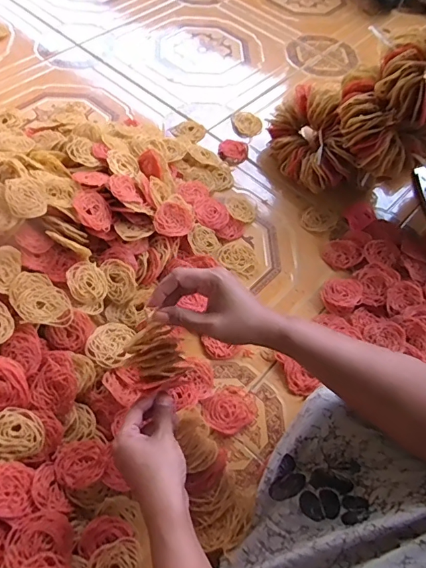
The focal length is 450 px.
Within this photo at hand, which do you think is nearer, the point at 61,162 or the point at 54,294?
the point at 54,294

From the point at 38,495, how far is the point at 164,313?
24.5cm

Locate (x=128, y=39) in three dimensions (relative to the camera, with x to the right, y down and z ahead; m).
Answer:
(-0.199, -0.575, 1.048)

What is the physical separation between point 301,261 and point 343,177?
0.552 feet

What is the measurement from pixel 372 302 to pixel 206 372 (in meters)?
0.269

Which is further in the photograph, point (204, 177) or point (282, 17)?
point (282, 17)

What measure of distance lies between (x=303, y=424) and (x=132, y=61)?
34.50 inches

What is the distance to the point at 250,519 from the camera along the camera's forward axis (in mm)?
484

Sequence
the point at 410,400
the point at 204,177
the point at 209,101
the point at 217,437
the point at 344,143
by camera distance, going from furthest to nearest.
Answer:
the point at 209,101, the point at 204,177, the point at 344,143, the point at 217,437, the point at 410,400

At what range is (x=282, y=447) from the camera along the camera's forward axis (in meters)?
0.534

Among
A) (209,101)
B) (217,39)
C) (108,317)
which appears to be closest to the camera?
(108,317)

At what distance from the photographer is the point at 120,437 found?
17.41 inches

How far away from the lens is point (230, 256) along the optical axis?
2.331 ft

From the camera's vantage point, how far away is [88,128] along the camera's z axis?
723 millimetres

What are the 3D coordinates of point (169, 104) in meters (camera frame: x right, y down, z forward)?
(-0.091, -0.374, 0.930)

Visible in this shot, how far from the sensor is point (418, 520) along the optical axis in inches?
15.87

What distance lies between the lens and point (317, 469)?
46.8cm

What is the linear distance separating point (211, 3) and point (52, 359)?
1035 millimetres

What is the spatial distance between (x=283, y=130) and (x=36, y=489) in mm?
675

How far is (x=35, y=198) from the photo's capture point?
0.607m

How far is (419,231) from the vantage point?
77.5 centimetres

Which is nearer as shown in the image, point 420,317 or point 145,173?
point 420,317

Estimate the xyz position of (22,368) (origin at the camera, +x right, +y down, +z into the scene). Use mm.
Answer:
(-231, 102, 540)
